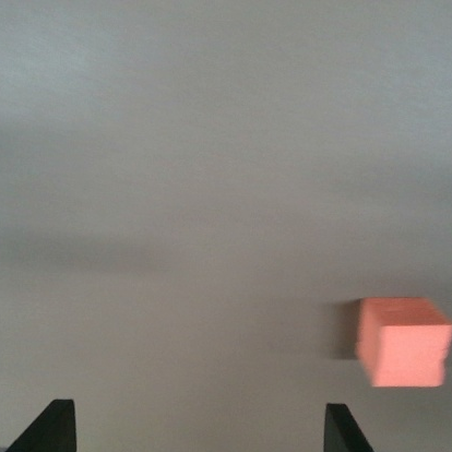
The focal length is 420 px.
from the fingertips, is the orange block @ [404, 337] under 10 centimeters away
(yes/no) no
